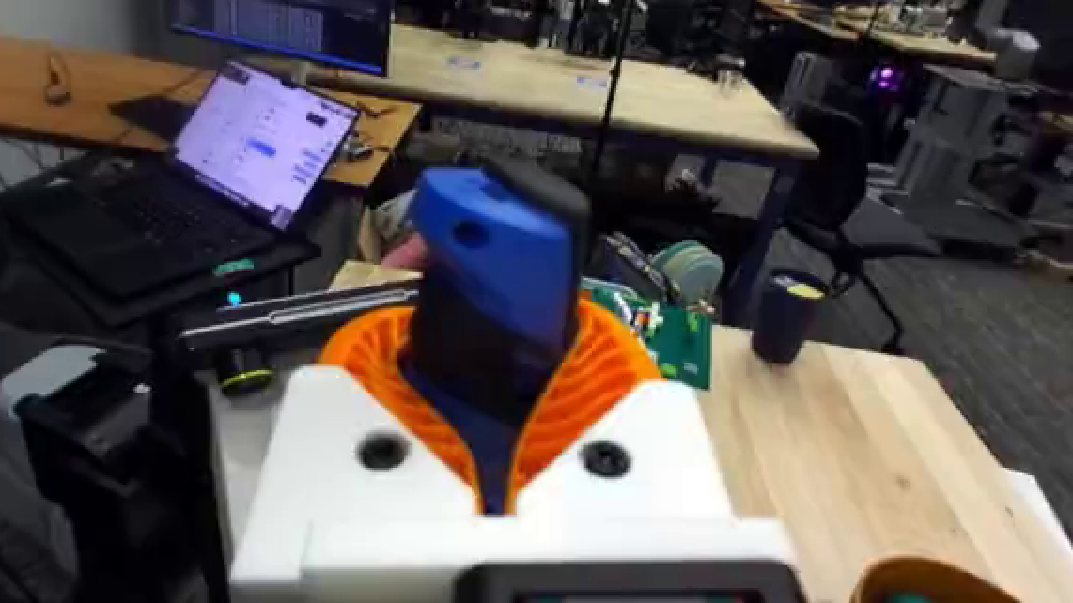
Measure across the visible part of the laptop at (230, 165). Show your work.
Actual span ≈ 41.5 cm
Opposite edges: (73, 269), (333, 99)
Apparent span = √((333 − 73)² + (269 − 99)²) = 311 px
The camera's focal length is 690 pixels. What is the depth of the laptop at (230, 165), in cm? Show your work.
Distance = focal length × actual span / apparent span = 690 × 41.5 / 311 = 92.1 cm
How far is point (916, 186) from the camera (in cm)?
360.0
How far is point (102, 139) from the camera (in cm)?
135.7
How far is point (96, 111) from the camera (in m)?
1.482
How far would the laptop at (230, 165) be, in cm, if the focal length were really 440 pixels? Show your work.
Distance = focal length × actual span / apparent span = 440 × 41.5 / 311 = 58.7 cm
